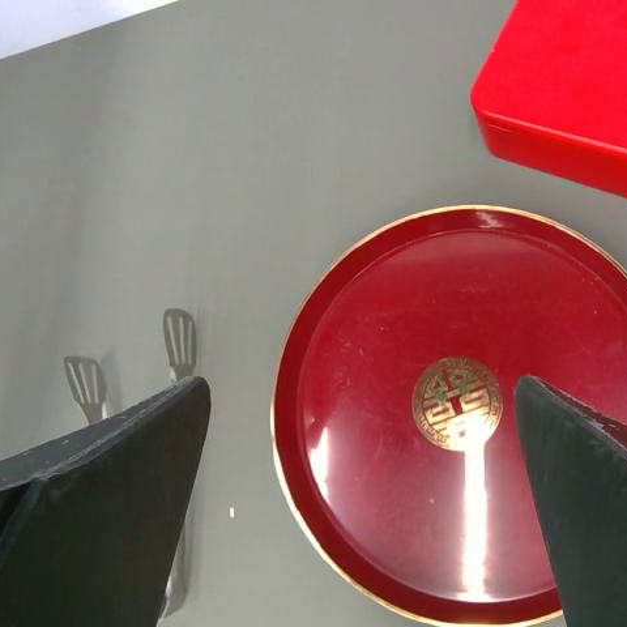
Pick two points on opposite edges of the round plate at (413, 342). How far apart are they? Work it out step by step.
Real size ≈ 30.0 cm
Opposite edges: (345, 576), (588, 242)
Size in the image = √((588 - 345)² + (576 - 242)²) = 413 px
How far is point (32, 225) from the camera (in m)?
0.65
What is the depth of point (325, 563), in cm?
41.1
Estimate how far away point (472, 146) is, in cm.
43.8
